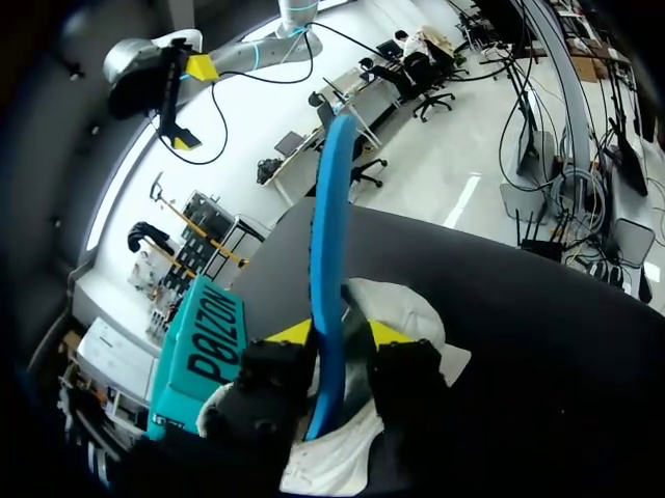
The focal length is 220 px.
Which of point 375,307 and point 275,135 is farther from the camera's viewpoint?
point 275,135

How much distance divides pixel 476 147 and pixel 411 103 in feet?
7.720

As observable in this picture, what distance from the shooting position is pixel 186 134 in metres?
0.200

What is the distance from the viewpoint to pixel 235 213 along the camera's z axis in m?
2.956

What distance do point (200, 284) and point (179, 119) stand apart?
3.245 meters

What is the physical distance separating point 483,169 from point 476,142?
42.4 cm

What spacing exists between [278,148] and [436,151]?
2.052 metres

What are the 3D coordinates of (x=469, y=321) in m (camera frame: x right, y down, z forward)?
(0.123, 0.071, 0.169)

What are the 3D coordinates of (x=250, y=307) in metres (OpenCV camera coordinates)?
(-0.226, 0.167, 0.531)

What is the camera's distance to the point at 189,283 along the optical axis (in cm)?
254.3

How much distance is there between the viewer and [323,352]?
0.324 ft

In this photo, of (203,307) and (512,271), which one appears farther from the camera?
(203,307)

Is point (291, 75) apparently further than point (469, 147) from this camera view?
Yes

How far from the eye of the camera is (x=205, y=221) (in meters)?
2.461

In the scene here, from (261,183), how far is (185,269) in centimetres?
158.6

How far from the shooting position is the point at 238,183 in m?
2.854

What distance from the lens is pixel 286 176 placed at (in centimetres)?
305.9

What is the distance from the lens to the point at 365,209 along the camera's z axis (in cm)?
42.9

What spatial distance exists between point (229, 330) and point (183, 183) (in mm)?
3046

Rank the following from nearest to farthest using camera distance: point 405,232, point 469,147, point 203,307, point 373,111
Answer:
point 405,232
point 203,307
point 469,147
point 373,111

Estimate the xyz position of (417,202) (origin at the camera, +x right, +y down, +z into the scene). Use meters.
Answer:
(0.615, -0.320, 1.578)

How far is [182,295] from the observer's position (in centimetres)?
257.3

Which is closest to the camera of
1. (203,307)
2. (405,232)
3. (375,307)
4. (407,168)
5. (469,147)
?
(375,307)
